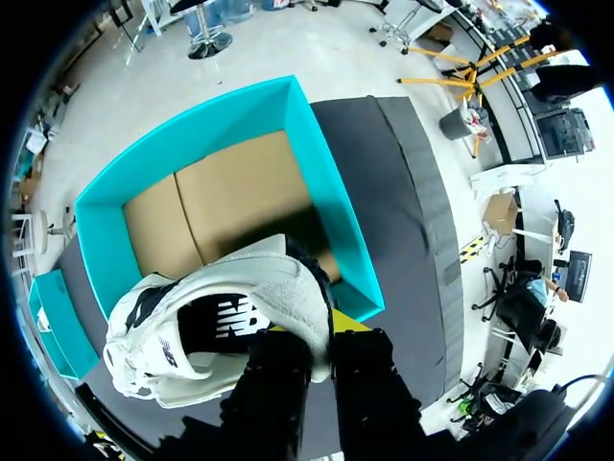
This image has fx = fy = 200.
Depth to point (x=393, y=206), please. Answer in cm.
37.0 centimeters
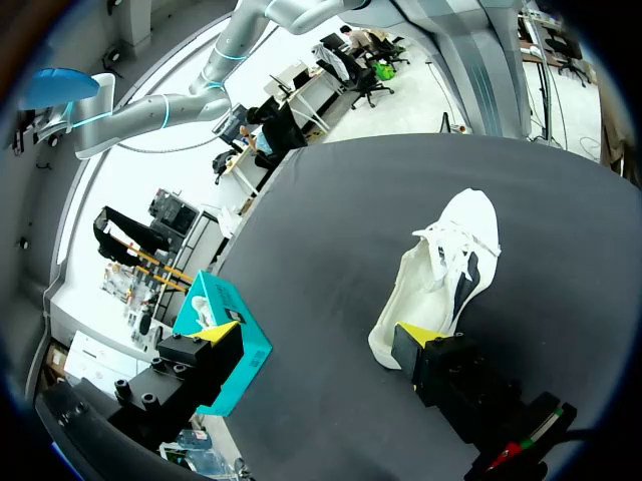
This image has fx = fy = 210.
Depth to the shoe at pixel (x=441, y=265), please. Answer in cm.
18.2 centimeters
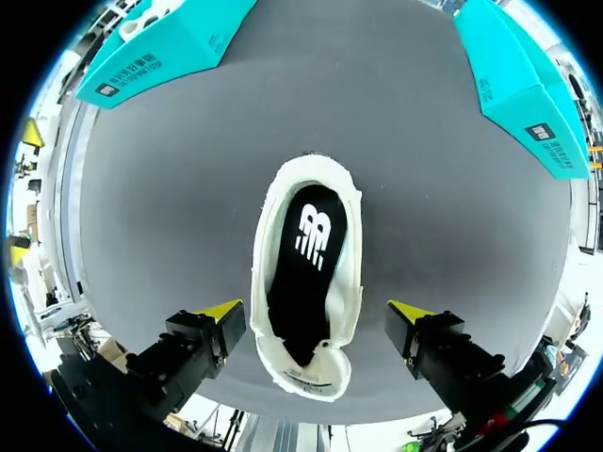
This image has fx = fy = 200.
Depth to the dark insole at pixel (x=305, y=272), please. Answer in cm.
19.0 centimeters
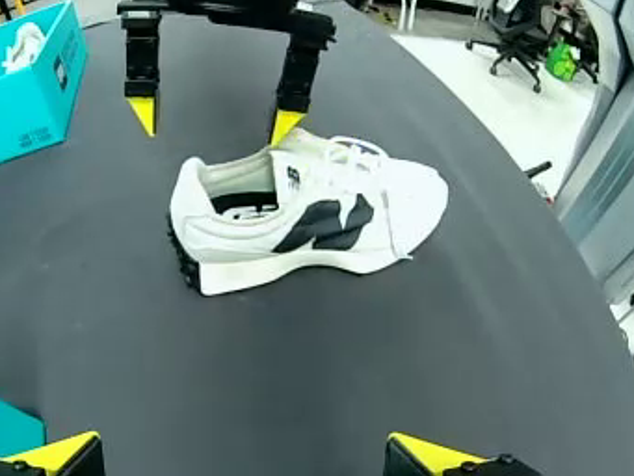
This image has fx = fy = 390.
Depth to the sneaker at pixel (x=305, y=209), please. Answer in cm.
32.7 centimeters
